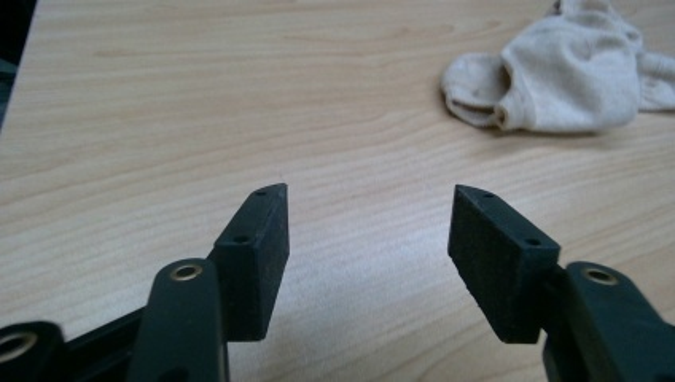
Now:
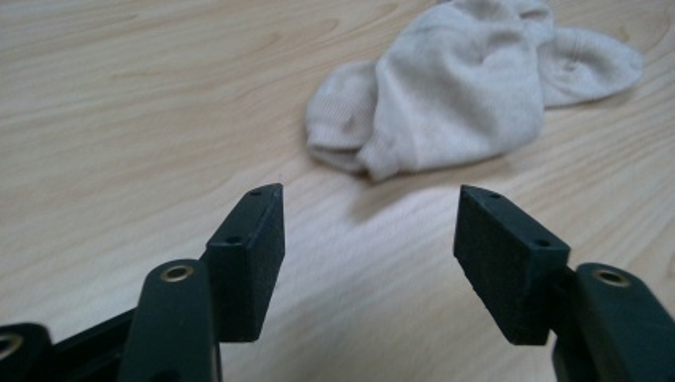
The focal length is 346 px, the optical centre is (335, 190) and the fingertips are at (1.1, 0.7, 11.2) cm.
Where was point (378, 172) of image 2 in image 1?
[511, 121]
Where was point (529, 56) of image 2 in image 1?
[629, 59]
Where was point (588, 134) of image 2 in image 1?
[669, 133]
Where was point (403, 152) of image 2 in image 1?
[529, 110]
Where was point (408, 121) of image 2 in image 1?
[530, 93]
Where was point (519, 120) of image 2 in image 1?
[620, 103]
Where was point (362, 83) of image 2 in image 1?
[484, 67]
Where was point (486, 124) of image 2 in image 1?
[591, 103]
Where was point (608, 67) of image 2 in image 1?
out of view
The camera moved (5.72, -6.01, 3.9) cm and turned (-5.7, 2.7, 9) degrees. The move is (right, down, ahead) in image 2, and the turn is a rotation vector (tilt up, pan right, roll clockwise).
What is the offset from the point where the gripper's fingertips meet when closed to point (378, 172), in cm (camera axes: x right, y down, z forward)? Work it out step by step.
Same point in image 1: (511, 121)
Lens distortion: small
Without the rotation = (511, 121) rotated by (5.7, -2.7, -9) degrees = (480, 61)
Parallax in y = 61 − 172 = -111 px
Pixels from centre = 61 − 190 = -129 px
Depth = (focal length × move down − pixels from centre × move ahead) / parallax = (346 × (-6.01) − (-129) × 3.9) / (-111) = (-2079.46 − (-503.1)) / (-111) = -1576.36 / (-111) = 14.2 cm
Right of the camera = (x − centre x) × depth / focal length = (378 − 335) × 14.2 / 346 = 1.8 cm
Down from the camera = (y − centre y) × depth / focal length = (172 − 190) × 14.2 / 346 = -0.7 cm
Offset = (right, down, depth) − fingertips = (1.8, -0.7, 14.2) − (1.1, 0.7, 11.2) = (0.7, -1.4, 3.0) cm
If I closed now, would that point be between the fingertips? no
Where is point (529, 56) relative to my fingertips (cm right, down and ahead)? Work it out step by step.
Same point in image 1: (629, 59)
Lens distortion: small
Without the rotation = (629, 59) rotated by (5.7, -2.7, -9) degrees = (589, -21)
Parallax in y = -21 − 56 = -77 px
Pixels from centre = -21 − 190 = -211 px
Depth = (focal length × move down − pixels from centre × move ahead) / parallax = (346 × (-6.01) − (-211) × 3.9) / (-77) = (-2079.46 − (-822.9)) / (-77) = -1256.56 / (-77) = 16.3 cm
Right of the camera = (x − centre x) × depth / focal length = (529 − 335) × 16.3 / 346 = 9.1 cm
Down from the camera = (y − centre y) × depth / focal length = (56 − 190) × 16.3 / 346 = -6.3 cm
Offset = (right, down, depth) − fingertips = (9.1, -6.3, 16.3) − (1.1, 0.7, 11.2) = (8.0, -7.0, 5.1) cm
If I closed now, would that point be between the fingertips? no
